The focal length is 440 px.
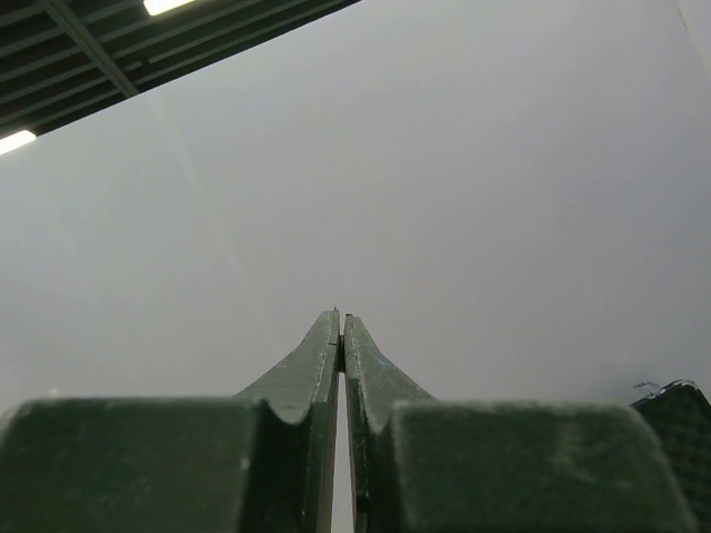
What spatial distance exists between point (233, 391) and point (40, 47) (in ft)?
7.234

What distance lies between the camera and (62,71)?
2131mm

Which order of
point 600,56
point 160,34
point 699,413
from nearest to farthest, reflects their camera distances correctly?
1. point 699,413
2. point 600,56
3. point 160,34

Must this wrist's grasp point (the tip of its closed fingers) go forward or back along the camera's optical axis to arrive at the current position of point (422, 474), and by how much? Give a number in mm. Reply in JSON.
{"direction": "back", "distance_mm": 119}

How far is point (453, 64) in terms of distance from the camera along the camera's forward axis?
2.223 feet

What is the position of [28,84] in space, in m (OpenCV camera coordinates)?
(-1.548, -0.902, 2.092)

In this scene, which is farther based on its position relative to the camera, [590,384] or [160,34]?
[160,34]

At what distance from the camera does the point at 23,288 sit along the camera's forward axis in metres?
0.598

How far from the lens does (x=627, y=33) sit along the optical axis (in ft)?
2.318

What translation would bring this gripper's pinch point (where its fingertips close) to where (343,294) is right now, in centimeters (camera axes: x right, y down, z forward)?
(-0.3, 1.8, 50.2)

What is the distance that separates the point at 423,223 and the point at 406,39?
28.8cm

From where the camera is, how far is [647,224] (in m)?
0.703

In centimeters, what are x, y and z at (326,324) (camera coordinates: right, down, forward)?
(-0.6, 1.6, 12.8)

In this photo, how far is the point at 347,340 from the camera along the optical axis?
0.119m

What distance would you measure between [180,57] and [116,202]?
228.9 centimetres

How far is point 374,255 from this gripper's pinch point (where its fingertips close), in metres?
0.512

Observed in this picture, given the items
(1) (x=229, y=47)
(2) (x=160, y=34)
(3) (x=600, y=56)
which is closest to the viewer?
(3) (x=600, y=56)

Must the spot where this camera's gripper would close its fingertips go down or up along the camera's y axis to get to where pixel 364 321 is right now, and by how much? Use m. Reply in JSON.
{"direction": "down", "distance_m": 0.058}

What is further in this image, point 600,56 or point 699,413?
point 600,56

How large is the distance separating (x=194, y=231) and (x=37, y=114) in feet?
7.937

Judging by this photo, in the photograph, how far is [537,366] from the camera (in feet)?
2.223

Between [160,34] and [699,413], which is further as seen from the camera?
[160,34]

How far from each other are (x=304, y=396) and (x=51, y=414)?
0.158 ft

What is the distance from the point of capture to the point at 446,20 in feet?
2.220

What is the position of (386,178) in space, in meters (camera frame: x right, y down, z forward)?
(0.060, -0.140, 0.663)

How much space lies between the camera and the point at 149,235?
2.040 ft

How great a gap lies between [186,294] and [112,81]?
221.9 centimetres
